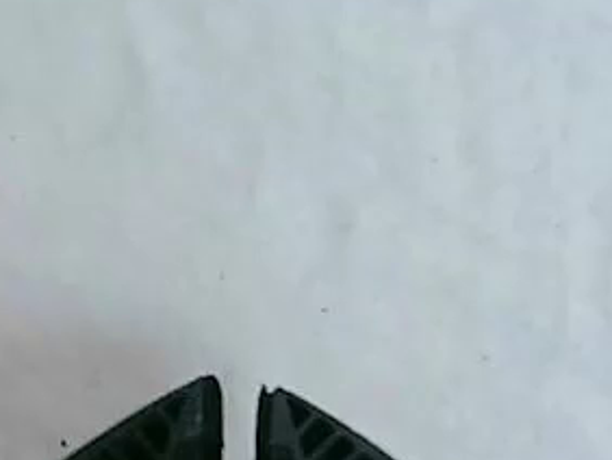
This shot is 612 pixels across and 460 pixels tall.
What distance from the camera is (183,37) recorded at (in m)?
0.168

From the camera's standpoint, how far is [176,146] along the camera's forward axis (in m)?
0.165

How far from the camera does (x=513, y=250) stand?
16.3 centimetres

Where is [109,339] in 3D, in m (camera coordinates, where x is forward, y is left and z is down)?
(0.159, 0.032, 0.018)

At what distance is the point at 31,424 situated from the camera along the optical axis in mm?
156

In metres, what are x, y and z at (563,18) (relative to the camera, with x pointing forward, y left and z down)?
(0.170, -0.043, -0.035)

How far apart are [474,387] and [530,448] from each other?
1.3 centimetres

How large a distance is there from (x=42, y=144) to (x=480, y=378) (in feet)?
0.270

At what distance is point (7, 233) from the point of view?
16.1cm

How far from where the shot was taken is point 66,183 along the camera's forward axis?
16.3 centimetres

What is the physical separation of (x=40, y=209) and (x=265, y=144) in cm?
3.9

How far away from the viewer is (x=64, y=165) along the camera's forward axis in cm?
16.4

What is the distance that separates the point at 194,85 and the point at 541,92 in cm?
5.8

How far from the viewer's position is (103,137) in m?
0.165

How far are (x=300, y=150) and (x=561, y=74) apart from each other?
46 millimetres

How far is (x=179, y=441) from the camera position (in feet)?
0.401

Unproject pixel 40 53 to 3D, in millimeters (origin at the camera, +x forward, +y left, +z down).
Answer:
(167, 45, -30)

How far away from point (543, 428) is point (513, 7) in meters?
0.071
